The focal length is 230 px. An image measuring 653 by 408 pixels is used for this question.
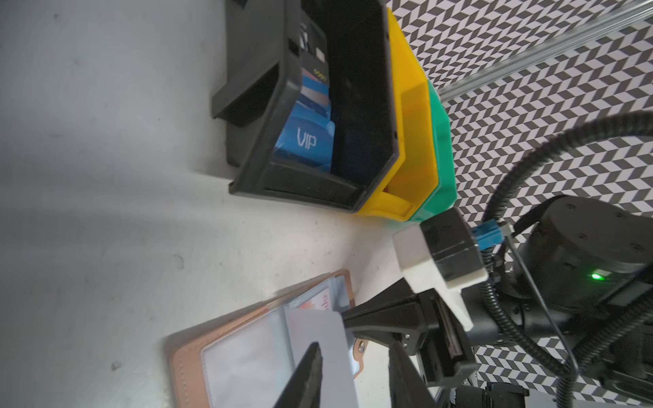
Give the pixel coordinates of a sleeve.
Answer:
(318, 331)

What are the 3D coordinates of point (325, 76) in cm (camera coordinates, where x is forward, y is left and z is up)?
(22.3, 1.6, 12.8)

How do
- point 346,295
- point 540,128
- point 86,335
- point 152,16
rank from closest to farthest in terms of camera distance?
point 86,335
point 152,16
point 346,295
point 540,128

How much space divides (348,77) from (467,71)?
2.244 feet

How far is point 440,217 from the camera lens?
0.140m

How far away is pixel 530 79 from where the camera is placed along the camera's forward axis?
2.160ft

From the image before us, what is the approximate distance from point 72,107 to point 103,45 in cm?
3.6

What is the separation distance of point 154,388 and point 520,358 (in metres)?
0.914

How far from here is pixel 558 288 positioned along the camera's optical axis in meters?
0.160

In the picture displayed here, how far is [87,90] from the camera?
0.107m

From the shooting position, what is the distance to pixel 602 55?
22.46 inches

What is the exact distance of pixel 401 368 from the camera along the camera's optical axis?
2.98 inches

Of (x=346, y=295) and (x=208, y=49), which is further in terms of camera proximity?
(x=346, y=295)

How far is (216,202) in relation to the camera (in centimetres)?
14.8

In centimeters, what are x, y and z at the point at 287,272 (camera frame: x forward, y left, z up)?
(18.7, 4.5, -4.4)

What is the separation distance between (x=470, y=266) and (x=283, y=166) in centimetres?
12.2

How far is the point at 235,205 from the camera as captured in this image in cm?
15.8

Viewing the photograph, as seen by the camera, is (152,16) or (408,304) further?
(408,304)
